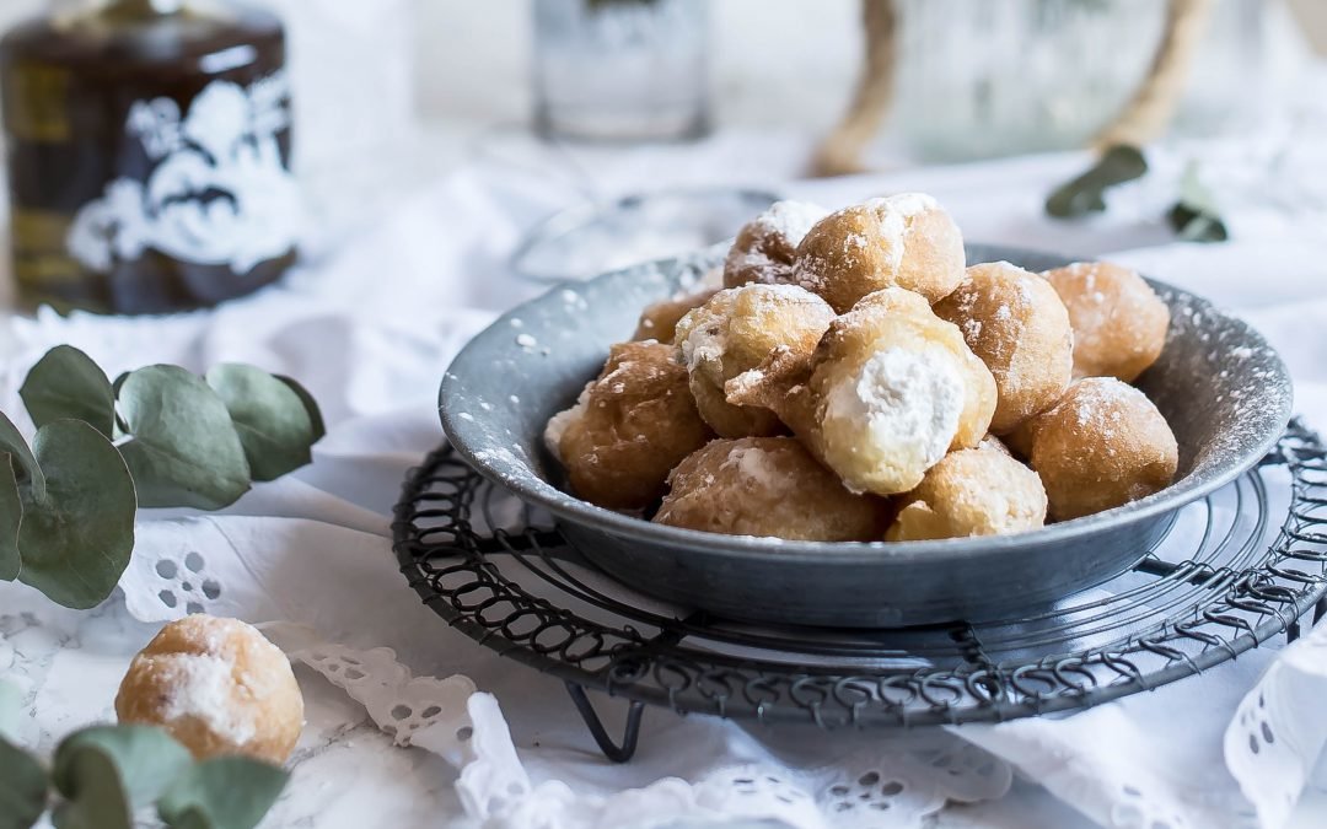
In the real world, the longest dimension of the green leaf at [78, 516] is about 5.0 cm.
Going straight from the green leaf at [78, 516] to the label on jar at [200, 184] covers 28.2 cm.
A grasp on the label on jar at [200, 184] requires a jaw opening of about 7.5 cm.
